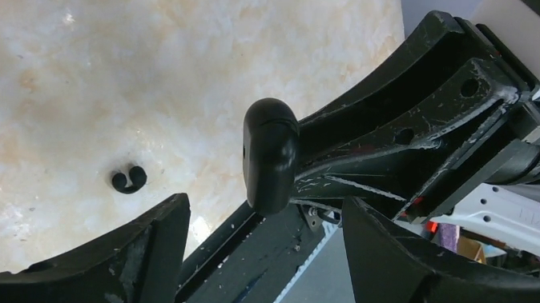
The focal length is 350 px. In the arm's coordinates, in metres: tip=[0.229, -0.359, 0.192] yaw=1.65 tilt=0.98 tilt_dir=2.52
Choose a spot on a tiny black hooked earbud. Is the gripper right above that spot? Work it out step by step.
Tiny black hooked earbud: at (138, 175)
Where the gripper would land: (107, 154)
Offset right in the image ≈ 0.019 m
Offset up in the image ≈ -0.019 m
Image right, in the arm's axes = (cos(yaw), sin(yaw)) = (cos(1.65), sin(1.65)) = (-0.079, 0.997)
Image up, in the arm's axes = (-sin(yaw), cos(yaw)) = (-0.997, -0.079)
Move = offset right × image right + offset up × image up = 0.019 × (-0.079, 0.997) + (-0.019) × (-0.997, -0.079) = (0.017, 0.020) m
Goal = tip + move = (0.229, -0.359) + (0.017, 0.020) = (0.246, -0.339) m
Length of the move = √(0.017² + 0.020²) = 0.026 m
Lined up (within 0.02 m)? 0.026 ≥ 0.02, so no
